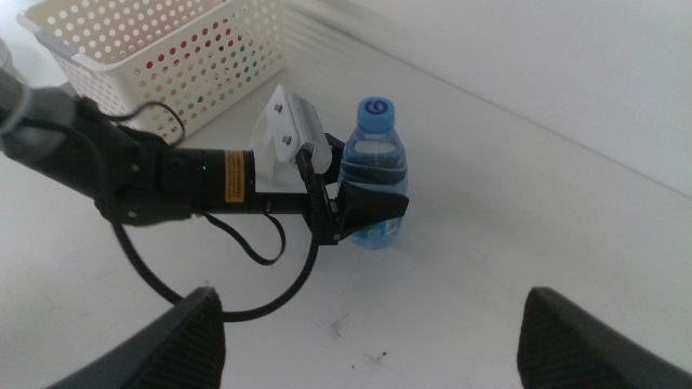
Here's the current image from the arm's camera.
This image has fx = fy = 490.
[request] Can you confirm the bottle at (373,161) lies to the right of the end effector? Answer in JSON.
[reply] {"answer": true}
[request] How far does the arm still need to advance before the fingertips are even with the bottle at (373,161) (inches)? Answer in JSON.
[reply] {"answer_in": 12}
